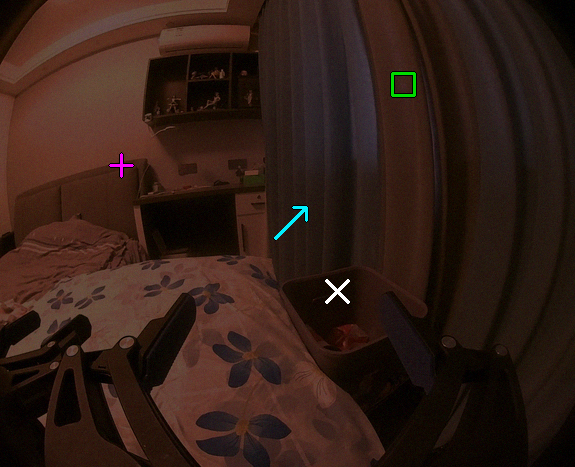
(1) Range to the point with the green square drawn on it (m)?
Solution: 0.387
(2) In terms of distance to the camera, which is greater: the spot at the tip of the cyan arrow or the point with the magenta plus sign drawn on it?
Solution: point with the magenta plus sign drawn on it
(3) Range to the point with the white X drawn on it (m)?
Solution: 0.518
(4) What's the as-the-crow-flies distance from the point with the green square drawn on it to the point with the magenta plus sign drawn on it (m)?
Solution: 2.047
